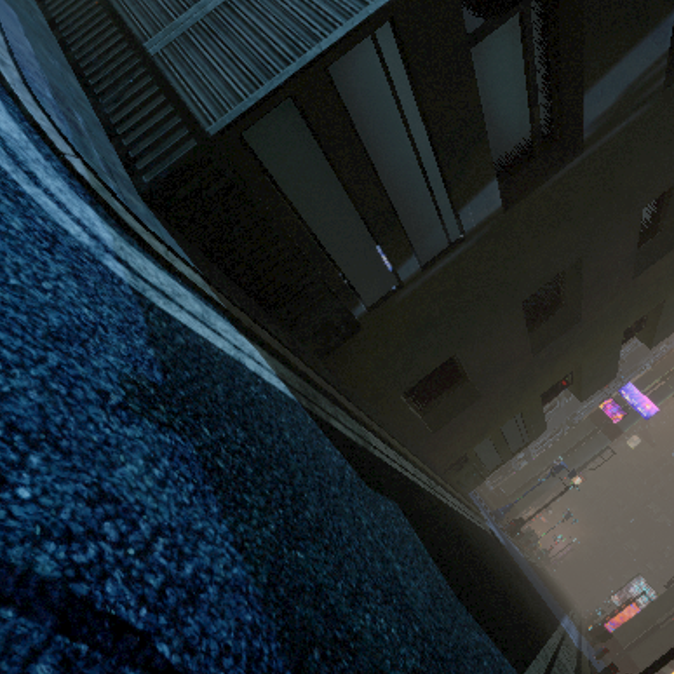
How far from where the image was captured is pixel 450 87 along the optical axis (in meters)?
5.84

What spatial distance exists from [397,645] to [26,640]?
248 centimetres

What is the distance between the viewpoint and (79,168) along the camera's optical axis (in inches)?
155

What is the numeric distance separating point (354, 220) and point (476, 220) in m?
2.18

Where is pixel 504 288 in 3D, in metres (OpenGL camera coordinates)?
(3.03, 0.90, -9.87)

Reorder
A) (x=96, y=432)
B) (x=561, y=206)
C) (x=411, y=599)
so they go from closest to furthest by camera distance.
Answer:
1. (x=96, y=432)
2. (x=411, y=599)
3. (x=561, y=206)

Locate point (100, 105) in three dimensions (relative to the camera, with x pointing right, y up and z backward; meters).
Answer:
(-2.46, 2.43, -5.77)

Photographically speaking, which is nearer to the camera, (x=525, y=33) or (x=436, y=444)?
(x=525, y=33)

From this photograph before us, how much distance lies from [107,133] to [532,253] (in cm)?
694

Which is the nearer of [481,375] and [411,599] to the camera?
[411,599]

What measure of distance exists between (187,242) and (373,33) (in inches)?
104

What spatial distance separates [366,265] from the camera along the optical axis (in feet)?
24.5

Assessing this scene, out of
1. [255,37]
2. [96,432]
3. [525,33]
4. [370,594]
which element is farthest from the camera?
[525,33]

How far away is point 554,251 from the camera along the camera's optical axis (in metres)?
9.86

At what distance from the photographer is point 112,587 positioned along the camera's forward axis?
1.57 m

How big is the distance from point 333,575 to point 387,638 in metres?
0.49

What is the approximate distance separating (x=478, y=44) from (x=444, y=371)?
777 centimetres

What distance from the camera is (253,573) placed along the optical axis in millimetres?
2313

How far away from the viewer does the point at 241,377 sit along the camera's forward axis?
410 centimetres

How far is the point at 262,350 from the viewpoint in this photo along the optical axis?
5.53m

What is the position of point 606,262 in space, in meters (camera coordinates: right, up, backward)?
(5.70, 1.60, -11.42)

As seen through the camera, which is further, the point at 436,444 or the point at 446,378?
the point at 436,444

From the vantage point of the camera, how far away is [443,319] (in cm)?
954
